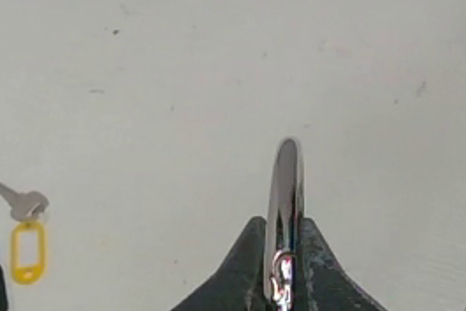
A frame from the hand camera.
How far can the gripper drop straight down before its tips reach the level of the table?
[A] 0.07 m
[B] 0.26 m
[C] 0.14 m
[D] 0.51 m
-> B
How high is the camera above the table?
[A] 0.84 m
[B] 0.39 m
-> B
